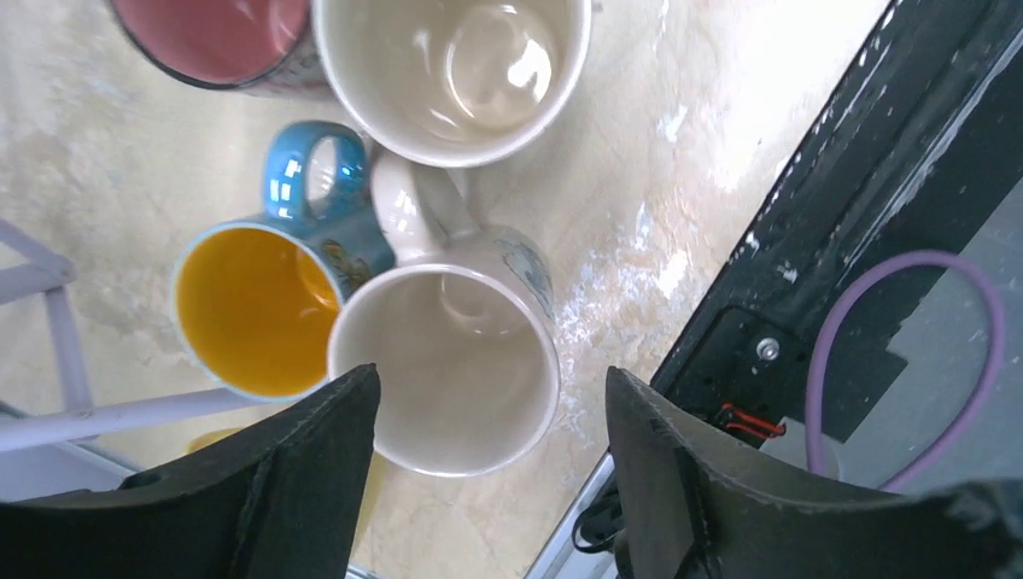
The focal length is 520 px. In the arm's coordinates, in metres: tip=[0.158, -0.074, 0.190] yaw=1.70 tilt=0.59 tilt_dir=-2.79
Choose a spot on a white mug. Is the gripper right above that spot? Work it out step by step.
White mug: at (444, 368)
Spot straight below the gripper: (535, 279)
Gap right in the image ≈ -0.048 m
Gap up in the image ≈ -0.051 m
Image right, in the arm's axes = (cos(yaw), sin(yaw)) = (cos(1.70), sin(1.70)) = (-0.129, 0.992)
Image up, in the arm's axes = (-sin(yaw), cos(yaw)) = (-0.992, -0.129)
Move = gap right · image right + gap up · image up = -0.048 · (-0.129, 0.992) + (-0.051) · (-0.992, -0.129) = (0.057, -0.041) m
Target = tip + move = (0.158, -0.074) + (0.057, -0.041) = (0.215, -0.115) m
Length of the move = √(0.057² + (-0.041)²) = 0.070 m
Lined up (within 0.02 m)? 0.070 ≥ 0.02, so no
